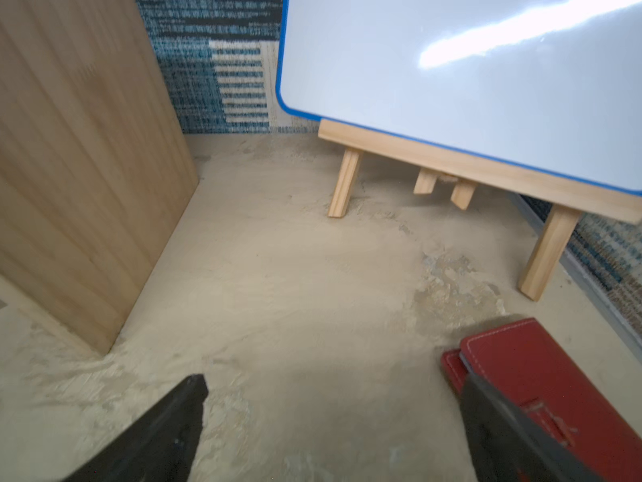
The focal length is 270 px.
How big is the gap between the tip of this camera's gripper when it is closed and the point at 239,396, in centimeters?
10.2

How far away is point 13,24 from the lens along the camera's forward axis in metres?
0.135

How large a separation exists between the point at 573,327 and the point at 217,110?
500 mm

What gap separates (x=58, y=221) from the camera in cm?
15.7

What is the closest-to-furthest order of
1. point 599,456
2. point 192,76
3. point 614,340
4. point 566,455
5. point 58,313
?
point 566,455, point 599,456, point 58,313, point 614,340, point 192,76

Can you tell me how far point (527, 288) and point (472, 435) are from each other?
168mm

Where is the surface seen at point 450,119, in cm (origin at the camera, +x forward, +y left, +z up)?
(19.7, -9.7, 8.5)

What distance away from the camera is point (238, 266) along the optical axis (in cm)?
24.1

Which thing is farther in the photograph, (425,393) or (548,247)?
(548,247)

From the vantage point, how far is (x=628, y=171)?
0.158 metres

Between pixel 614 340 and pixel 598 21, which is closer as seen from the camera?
pixel 598 21

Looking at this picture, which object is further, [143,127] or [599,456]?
[143,127]

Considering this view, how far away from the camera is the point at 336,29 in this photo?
0.218 meters

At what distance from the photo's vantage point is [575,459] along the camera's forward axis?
0.192 ft

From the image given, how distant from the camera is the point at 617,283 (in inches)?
10.07

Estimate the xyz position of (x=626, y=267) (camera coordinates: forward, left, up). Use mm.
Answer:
(247, -296, -24)

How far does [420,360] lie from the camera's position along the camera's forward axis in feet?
0.602

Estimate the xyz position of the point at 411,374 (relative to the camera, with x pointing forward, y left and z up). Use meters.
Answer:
(0.177, -0.060, -0.083)

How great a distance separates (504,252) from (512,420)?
219 millimetres

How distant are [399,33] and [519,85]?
0.091 meters

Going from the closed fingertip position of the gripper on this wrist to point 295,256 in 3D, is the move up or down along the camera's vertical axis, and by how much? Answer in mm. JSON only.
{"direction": "up", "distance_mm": 37}

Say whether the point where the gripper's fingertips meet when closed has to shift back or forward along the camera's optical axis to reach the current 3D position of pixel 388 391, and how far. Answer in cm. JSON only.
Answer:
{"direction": "forward", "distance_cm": 7.6}

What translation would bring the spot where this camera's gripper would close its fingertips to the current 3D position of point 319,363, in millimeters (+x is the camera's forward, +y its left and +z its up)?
(89, 6, -27)

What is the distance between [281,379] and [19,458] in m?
0.141

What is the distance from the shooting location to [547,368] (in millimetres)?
159

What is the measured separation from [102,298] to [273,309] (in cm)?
11.1

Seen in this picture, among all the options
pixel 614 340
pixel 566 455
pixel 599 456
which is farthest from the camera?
pixel 614 340
